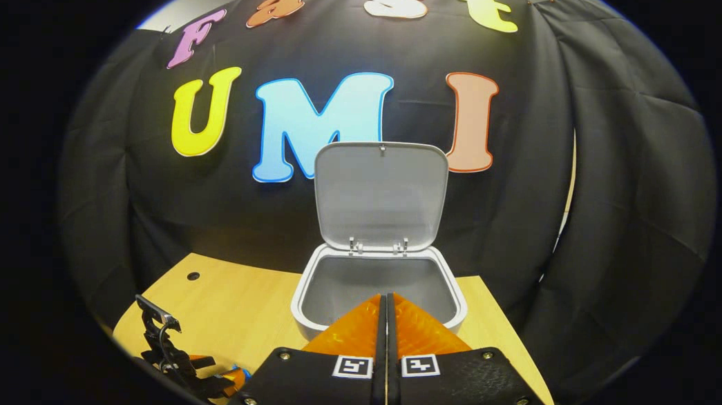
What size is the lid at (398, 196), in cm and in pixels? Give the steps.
Actual size ≈ 19.7 cm
Edges: (316, 196), (444, 196)
Apparent size = 444 - 316 = 128 px
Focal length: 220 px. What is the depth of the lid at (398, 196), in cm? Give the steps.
Distance from the camera = focal length × actual size / apparent size = 220 × 19.7 / 128 = 33.9 cm
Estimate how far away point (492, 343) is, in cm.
35.7
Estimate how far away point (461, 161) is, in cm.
51.5
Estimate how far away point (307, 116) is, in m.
0.450
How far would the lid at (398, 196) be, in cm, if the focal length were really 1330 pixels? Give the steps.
Distance from the camera = focal length × actual size / apparent size = 1330 × 19.7 / 128 = 204.7 cm
